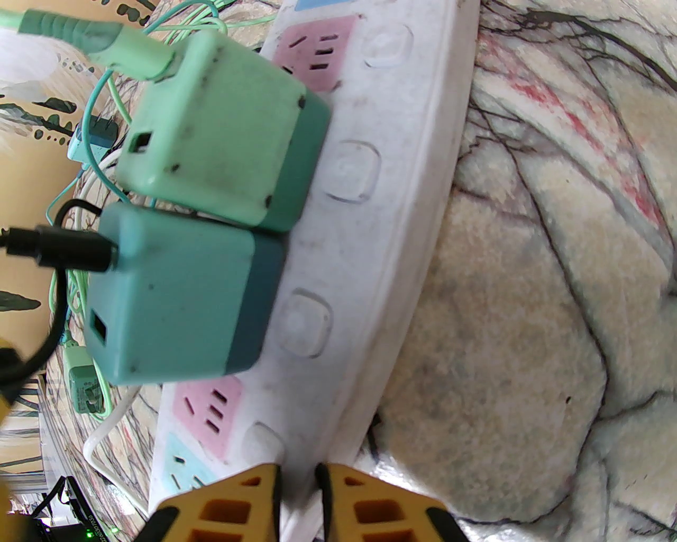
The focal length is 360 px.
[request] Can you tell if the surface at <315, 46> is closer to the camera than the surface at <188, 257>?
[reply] no
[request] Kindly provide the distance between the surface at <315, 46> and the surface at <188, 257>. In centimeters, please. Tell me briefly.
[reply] About 8.2cm apart.
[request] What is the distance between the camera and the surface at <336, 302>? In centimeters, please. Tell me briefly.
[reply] 8.7cm.
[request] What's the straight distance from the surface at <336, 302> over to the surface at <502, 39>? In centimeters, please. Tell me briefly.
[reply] Straight line: 11.2cm.
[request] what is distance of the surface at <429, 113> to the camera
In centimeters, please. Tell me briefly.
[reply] I'd estimate 7.7cm.
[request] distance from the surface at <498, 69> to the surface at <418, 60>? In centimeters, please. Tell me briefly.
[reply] 4.0cm
